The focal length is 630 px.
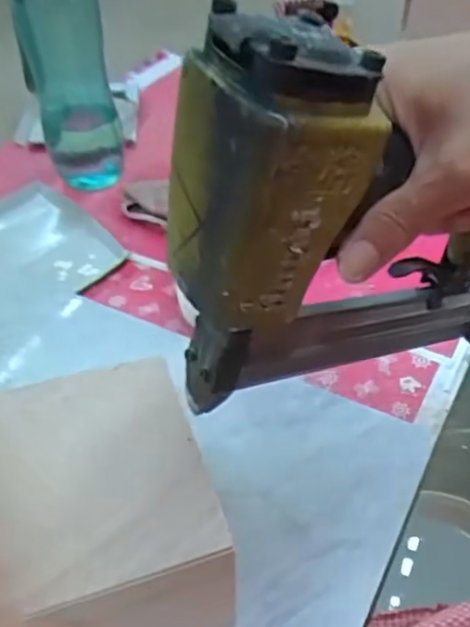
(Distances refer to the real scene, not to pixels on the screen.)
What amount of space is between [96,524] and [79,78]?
0.526 meters

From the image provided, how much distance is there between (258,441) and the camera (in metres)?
0.418

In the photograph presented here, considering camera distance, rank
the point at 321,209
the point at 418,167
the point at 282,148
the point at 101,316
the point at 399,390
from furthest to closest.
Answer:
the point at 101,316
the point at 399,390
the point at 418,167
the point at 321,209
the point at 282,148

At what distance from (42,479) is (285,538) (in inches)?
6.01

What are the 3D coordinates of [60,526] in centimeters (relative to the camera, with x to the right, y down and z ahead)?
(-7.7, 9.4, 27.7)

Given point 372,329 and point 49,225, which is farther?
point 49,225

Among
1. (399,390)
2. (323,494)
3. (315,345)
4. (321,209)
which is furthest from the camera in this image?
(399,390)

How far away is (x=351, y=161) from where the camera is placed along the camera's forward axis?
216mm

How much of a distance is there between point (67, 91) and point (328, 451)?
0.475 meters

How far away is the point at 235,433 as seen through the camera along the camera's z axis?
0.421 metres

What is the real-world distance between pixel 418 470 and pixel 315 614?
0.123 metres

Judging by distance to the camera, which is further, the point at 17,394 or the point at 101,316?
the point at 101,316

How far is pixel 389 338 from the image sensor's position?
34.0 centimetres

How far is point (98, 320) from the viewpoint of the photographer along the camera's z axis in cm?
51.7

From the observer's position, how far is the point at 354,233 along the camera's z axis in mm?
259

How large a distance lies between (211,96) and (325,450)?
273 mm

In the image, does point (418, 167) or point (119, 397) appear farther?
point (119, 397)

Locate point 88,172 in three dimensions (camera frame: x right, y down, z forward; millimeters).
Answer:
(-156, -149, 712)

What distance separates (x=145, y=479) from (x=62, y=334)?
235mm

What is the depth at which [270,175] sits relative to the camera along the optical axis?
201mm

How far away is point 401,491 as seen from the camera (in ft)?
1.283

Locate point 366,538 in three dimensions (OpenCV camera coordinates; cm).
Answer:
(8.0, 13.6, 36.6)

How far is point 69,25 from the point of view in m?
0.629
